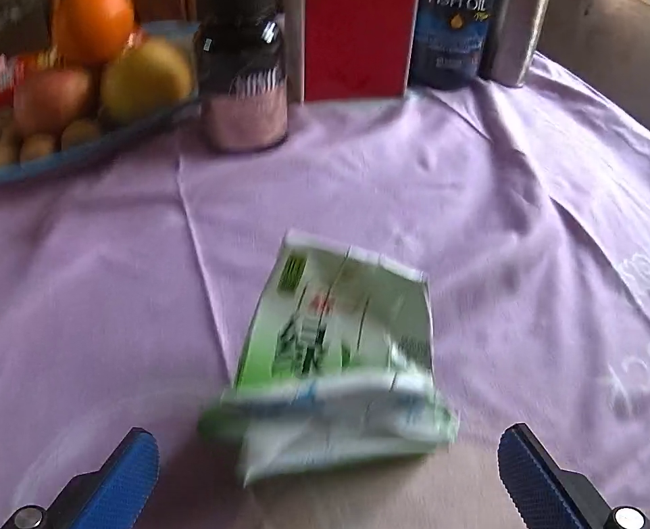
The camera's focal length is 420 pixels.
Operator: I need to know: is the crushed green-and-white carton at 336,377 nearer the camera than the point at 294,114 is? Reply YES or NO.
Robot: YES.
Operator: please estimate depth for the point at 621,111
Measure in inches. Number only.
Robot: 15.0
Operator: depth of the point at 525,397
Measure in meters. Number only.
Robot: 0.165
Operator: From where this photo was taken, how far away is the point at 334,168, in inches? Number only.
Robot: 10.7
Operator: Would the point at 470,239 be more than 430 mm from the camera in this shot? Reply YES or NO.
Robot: NO.
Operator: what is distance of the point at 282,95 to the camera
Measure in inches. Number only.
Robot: 10.8
